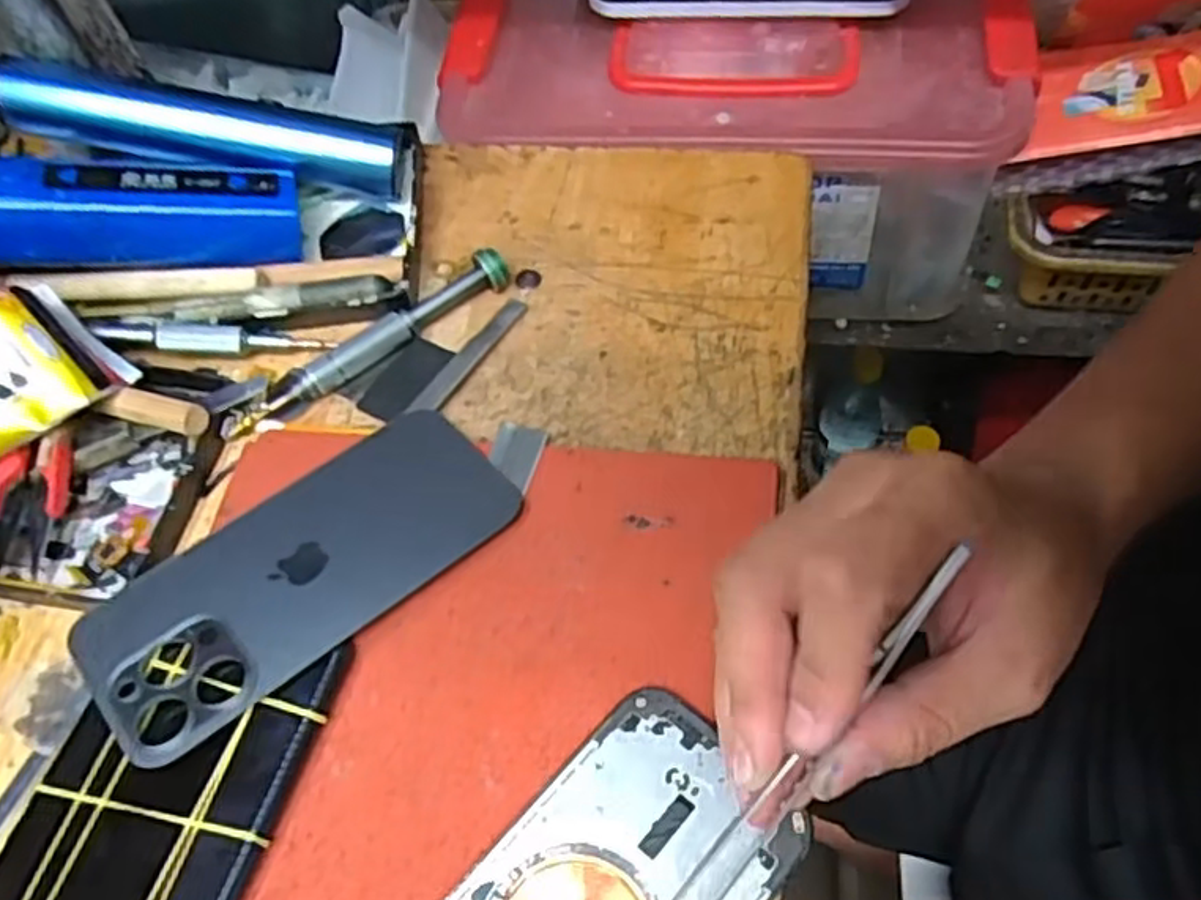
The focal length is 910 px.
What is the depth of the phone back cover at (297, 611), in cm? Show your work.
Edge pixels: (97, 712), (474, 446)
Real size across the line of sight ≈ 15.9 cm
Size in pixels = √((474 - 97)² + (712 - 446)²) = 461 px
Distance = focal length × real size / size in pixels = 910 × 15.9 / 461 = 31.4 cm
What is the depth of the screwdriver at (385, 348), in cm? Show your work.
Edge pixels: (232, 436), (506, 261)
Real size across the line of sight ≈ 12.9 cm
Size in pixels = √((506 - 232)² + (436 - 261)²) = 325 px
Distance = focal length × real size / size in pixels = 910 × 12.9 / 325 = 36.1 cm
